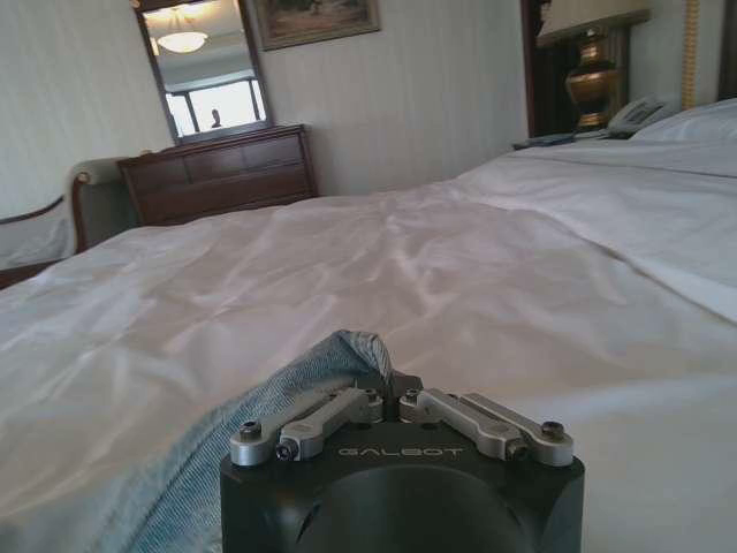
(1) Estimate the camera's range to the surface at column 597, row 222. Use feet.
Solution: 1.9
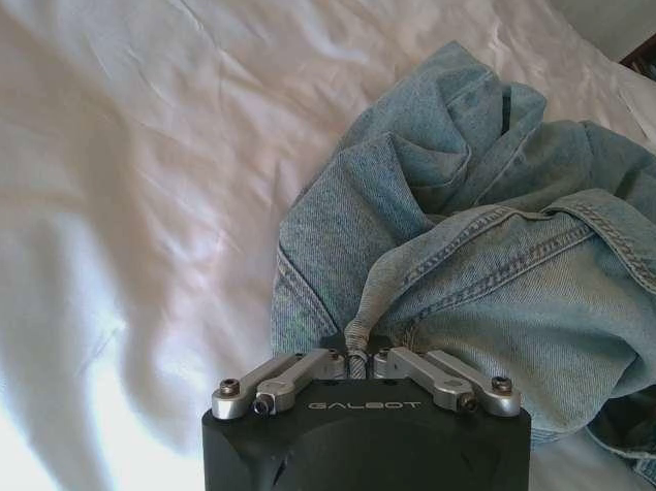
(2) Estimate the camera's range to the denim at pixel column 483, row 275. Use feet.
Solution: 0.8
